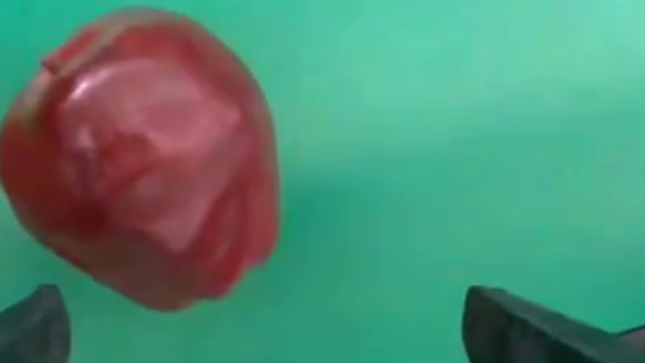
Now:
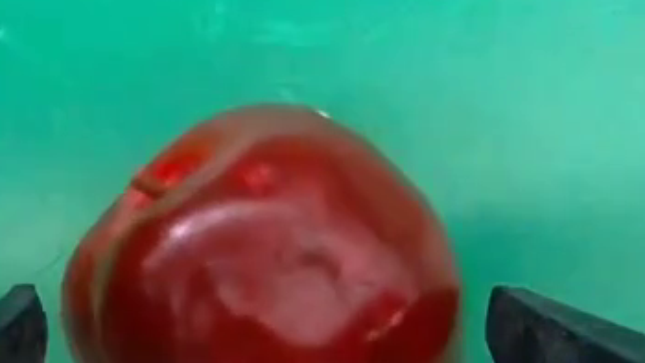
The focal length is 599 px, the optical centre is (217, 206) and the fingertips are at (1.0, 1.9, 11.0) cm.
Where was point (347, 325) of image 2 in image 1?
[199, 137]
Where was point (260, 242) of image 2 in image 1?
[138, 85]
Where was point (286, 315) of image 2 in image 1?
[160, 132]
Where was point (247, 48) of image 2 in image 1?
out of view
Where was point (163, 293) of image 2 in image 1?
[75, 126]
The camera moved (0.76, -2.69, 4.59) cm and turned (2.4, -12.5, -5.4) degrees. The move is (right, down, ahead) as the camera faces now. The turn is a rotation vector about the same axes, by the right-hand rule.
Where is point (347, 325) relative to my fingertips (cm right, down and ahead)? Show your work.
In image 1: (199, 137)
Lens distortion: small
With the camera's turn undone = (199, 137) rotated by (-2.4, 12.5, 5.4) degrees = (336, 166)
Shift in y = 166 - 325 = -159 px
Pixels from centre = 166 - 206 = -40 px
Depth = (focal length * move down - pixels from centre * move ahead) / shift = (599 * (-2.69) - (-40) * 4.59) / (-159) = (-1611.31 - (-183.6)) / (-159) = -1427.71 / (-159) = 9.0 cm
Right of the camera = (x - centre x) * depth / focal length = (347 - 217) * 9.0 / 599 = 2.0 cm
Down from the camera = (y - centre y) * depth / focal length = (325 - 206) * 9.0 / 599 = 1.8 cm
From the fingertips = (right, down, depth) - fingertips = (2.0, 1.8, 9.0) - (1.0, 1.9, 11.0) = (1.0, -0.1, -2.0) cm
Is that point where the fingertips would close? yes
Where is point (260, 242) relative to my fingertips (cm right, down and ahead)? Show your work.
In image 1: (138, 85)
Lens distortion: small
With the camera's turn undone = (138, 85) rotated by (-2.4, 12.5, 5.4) degrees = (280, 111)
Shift in y = 111 - 242 = -131 px
Pixels from centre = 111 - 206 = -95 px
Depth = (focal length * move down - pixels from centre * move ahead) / shift = (599 * (-2.69) - (-95) * 4.59) / (-131) = (-1611.31 - (-436.05)) / (-131) = -1175.26 / (-131) = 9.0 cm
Right of the camera = (x - centre x) * depth / focal length = (260 - 217) * 9.0 / 599 = 0.6 cm
Down from the camera = (y - centre y) * depth / focal length = (242 - 206) * 9.0 / 599 = 0.5 cm
From the fingertips = (right, down, depth) - fingertips = (0.6, 0.5, 9.0) - (1.0, 1.9, 11.0) = (-0.4, -1.4, -2.0) cm
Is that point where the fingertips would close? no
